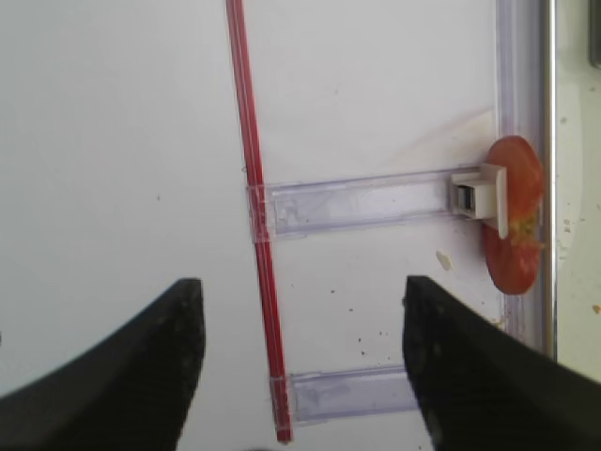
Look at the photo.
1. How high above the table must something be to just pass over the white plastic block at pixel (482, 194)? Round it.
0.05 m.
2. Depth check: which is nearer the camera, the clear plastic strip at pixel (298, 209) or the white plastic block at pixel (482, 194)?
The white plastic block.
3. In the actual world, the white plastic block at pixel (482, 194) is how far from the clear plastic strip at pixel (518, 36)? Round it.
0.11 m.
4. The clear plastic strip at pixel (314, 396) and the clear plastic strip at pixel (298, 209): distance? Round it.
0.14 m.
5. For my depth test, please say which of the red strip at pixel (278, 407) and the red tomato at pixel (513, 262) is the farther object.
The red strip.
